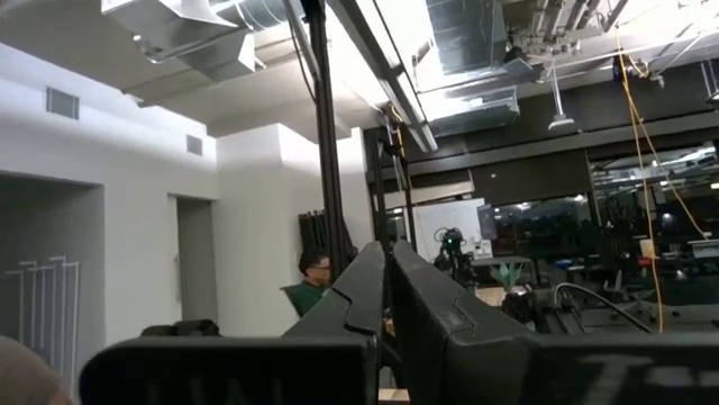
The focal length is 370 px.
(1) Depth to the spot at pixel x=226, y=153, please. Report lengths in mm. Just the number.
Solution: 5025
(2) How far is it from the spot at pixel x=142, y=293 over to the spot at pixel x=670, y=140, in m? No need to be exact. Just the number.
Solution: 5.93
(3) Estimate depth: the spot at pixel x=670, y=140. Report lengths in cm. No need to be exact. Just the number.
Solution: 396
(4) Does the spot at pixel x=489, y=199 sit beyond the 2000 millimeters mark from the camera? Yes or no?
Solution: yes
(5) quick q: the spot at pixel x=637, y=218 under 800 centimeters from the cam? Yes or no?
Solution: yes
